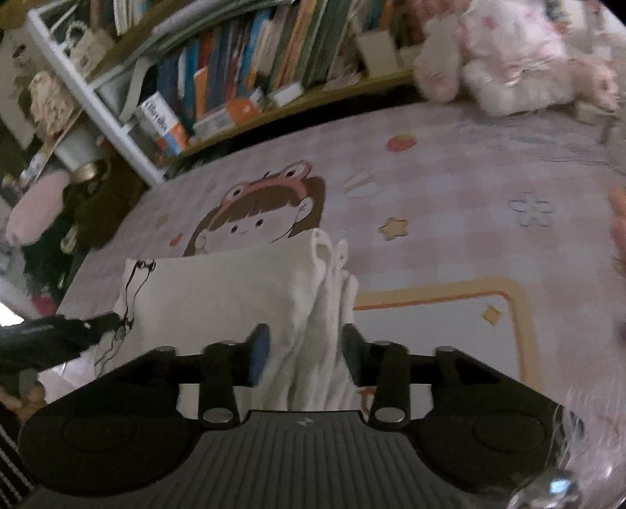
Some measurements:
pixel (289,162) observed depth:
0.387 meters
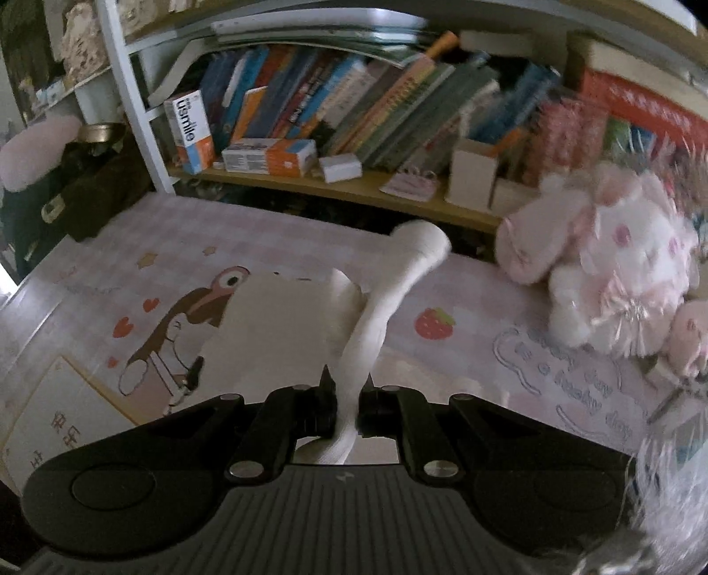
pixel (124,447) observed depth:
0.053 meters
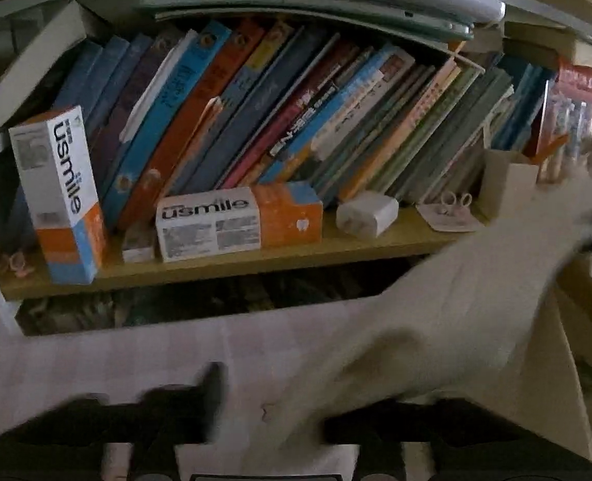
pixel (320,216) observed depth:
0.340 meters
